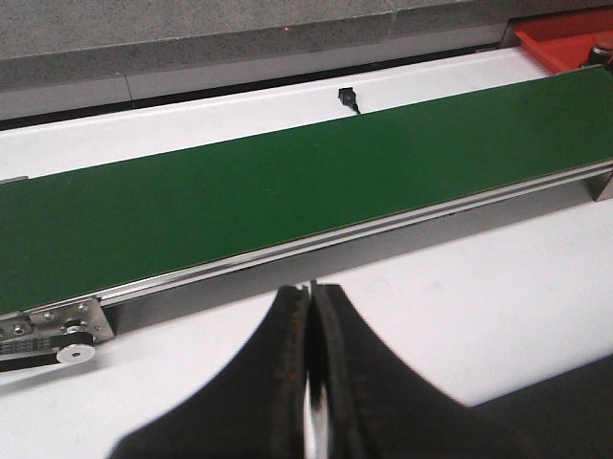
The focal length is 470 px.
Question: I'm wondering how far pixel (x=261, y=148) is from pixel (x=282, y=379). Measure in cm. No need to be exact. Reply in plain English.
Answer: Around 43 centimeters, point to point.

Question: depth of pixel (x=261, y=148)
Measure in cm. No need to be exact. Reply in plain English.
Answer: That's 49 centimeters.

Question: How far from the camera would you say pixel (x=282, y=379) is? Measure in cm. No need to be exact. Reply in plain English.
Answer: Somewhere near 7 centimeters.

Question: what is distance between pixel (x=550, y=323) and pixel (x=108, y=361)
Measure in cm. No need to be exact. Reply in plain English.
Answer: The distance is about 40 centimeters.

